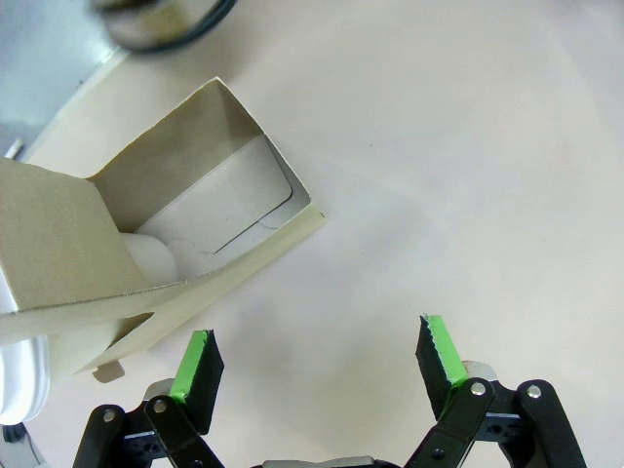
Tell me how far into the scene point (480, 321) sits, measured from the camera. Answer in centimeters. ~22.3 centimeters
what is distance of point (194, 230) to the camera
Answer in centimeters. ~25.9 centimeters
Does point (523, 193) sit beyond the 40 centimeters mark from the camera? No
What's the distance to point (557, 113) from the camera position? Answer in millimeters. ~224 millimeters
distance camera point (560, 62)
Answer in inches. ~8.9 inches
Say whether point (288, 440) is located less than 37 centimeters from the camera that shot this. Yes
